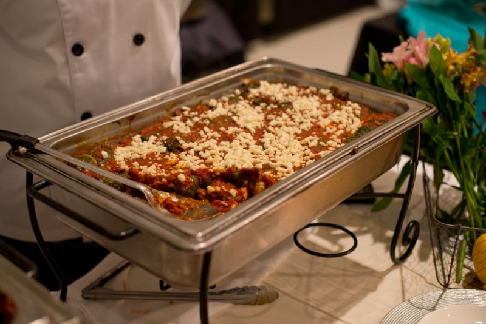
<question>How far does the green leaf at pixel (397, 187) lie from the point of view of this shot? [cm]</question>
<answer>about 142.0 cm</answer>
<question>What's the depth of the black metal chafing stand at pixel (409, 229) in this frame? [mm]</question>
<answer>about 1348 mm</answer>
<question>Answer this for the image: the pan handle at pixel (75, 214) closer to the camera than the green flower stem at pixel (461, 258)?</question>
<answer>yes</answer>
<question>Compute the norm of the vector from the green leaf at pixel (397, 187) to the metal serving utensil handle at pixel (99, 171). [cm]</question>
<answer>about 60.5 cm</answer>
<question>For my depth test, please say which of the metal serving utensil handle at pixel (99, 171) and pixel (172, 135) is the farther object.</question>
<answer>pixel (172, 135)</answer>
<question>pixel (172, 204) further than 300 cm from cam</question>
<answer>no</answer>
